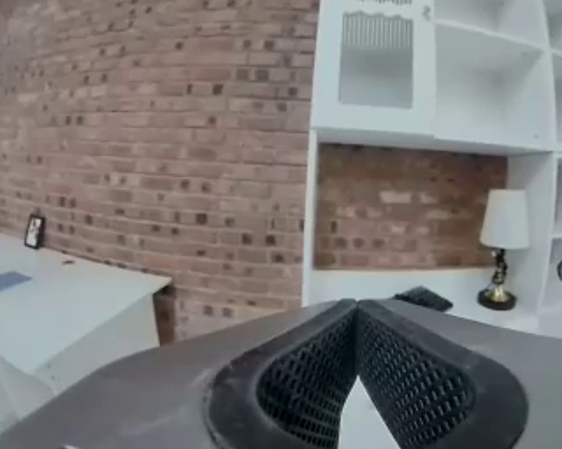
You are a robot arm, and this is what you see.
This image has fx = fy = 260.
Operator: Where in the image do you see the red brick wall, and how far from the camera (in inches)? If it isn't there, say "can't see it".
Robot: column 150, row 109, 37.8 in
